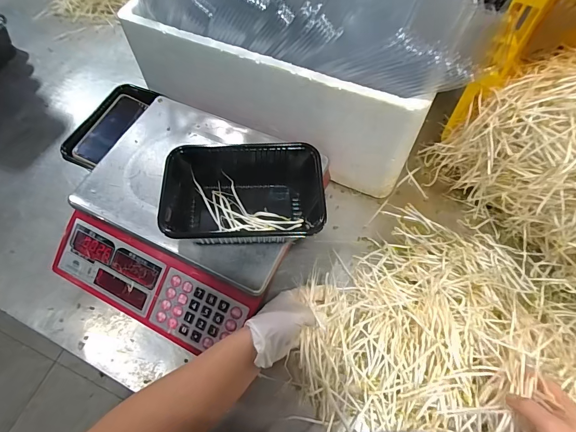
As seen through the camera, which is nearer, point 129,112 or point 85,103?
point 129,112

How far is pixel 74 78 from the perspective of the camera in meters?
0.718

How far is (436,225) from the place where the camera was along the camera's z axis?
22.08 inches

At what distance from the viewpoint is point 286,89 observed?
1.577 feet

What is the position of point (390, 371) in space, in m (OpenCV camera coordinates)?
(0.127, 0.194, 0.450)

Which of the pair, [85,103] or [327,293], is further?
[85,103]

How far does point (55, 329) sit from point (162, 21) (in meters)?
0.471

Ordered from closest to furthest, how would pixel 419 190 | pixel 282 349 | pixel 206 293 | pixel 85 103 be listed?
pixel 282 349, pixel 206 293, pixel 419 190, pixel 85 103

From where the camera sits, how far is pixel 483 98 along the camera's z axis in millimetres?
523

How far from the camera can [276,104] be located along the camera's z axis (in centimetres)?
51.8

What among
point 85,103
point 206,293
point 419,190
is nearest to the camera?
point 206,293

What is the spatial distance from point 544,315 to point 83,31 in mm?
1046

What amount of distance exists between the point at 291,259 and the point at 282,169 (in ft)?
0.518

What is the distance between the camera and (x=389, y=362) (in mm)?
453

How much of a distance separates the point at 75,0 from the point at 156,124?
583mm

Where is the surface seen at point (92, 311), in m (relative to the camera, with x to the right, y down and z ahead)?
(-0.288, 0.141, 0.503)

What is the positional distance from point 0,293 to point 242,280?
40.1cm

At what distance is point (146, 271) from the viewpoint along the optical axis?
0.462 m

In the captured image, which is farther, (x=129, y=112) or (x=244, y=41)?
(x=129, y=112)

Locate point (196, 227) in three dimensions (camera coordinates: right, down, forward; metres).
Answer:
(-0.117, 0.015, 0.441)

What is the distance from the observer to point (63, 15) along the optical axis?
82.6 cm

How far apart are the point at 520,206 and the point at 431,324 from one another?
21.2 centimetres

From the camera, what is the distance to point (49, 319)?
495 mm
